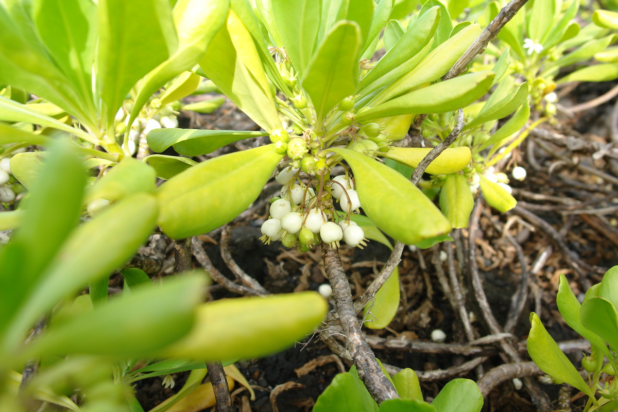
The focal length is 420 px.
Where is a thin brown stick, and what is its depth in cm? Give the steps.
Location: (354, 330)
Edges: (323, 242), (382, 401)
Apparent size = √((382 - 323)² + (401 - 242)²) = 170 px
Actual size ≈ 10.3 cm
Distance from the camera = focal length × actual size / apparent size = 420 × 10.3 / 170 = 25.4 cm
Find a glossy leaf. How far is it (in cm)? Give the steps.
Location: (129, 322)
Edges: (29, 354), (201, 297)
Apparent size = √((201 - 29)² + (354 - 297)²) = 181 px
Actual size ≈ 5.5 cm
Distance from the camera = focal length × actual size / apparent size = 420 × 5.5 / 181 = 12.8 cm
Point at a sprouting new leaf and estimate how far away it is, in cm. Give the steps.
Location: (435, 98)
Edges: (356, 118), (492, 81)
Apparent size = √((492 - 356)² + (118 - 81)²) = 141 px
Actual size ≈ 7.4 cm
Distance from the camera = focal length × actual size / apparent size = 420 × 7.4 / 141 = 22.0 cm
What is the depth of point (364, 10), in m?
0.234
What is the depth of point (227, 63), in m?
0.265
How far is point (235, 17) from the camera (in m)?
0.248
